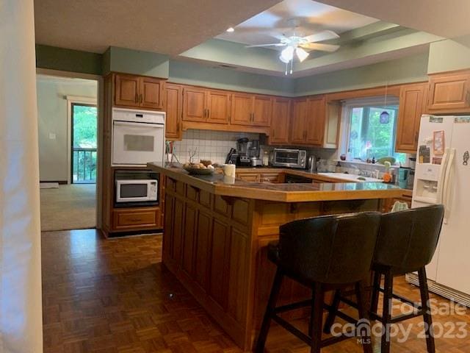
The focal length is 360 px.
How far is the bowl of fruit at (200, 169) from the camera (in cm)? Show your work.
Edge pixels: (185, 169), (214, 167)
Physical size ≈ 22.5 cm
Apparent size = √((214 - 185)² + (169 - 167)²) = 29 px
Depth = focal length · physical size / apparent size = 360 · 22.5 / 29 = 279.3 cm
